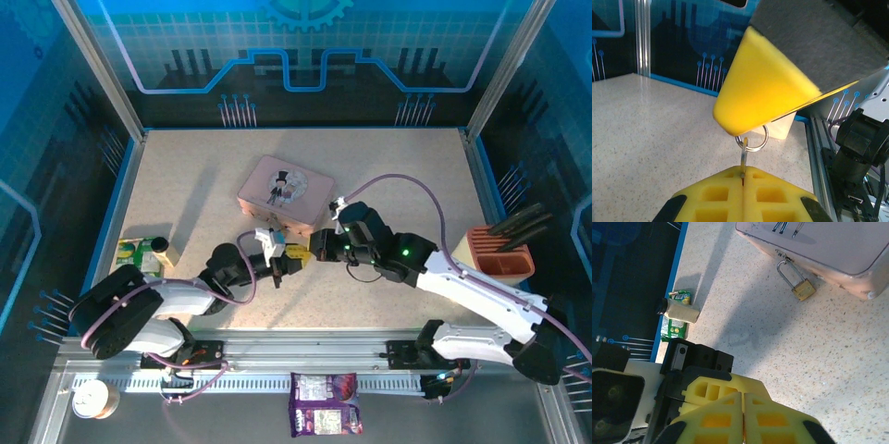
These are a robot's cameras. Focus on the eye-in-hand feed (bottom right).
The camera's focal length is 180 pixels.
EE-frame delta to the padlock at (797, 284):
9cm right, 2cm up and 24cm forward
